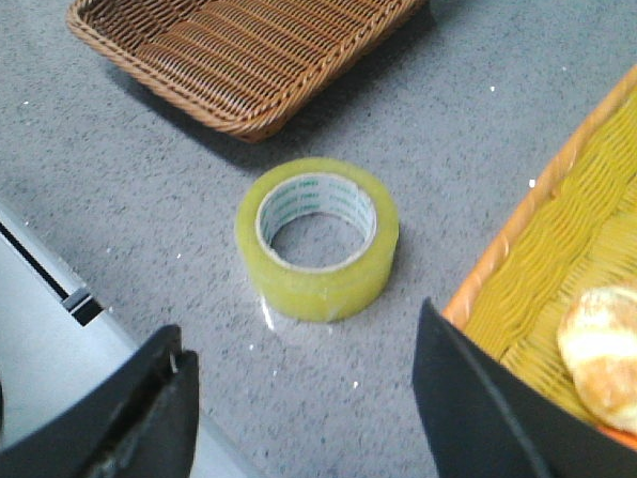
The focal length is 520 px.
What is the distance that the fingertips are from the yellow basket at (566,243) (cm)? Tell me briefly.
My estimate: 30.0 centimetres.
What is the distance that the fingertips are from the brown basket at (236,46) (cm)? Tell me briefly.
My estimate: 44.7 centimetres.
What is the distance that the fingertips are from the bread roll (cm)? Tell me briefly.
My estimate: 23.8 centimetres.
What is the distance that the fingertips are from the tape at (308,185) (cm)? Tell me briefly.
My estimate: 27.2 centimetres.
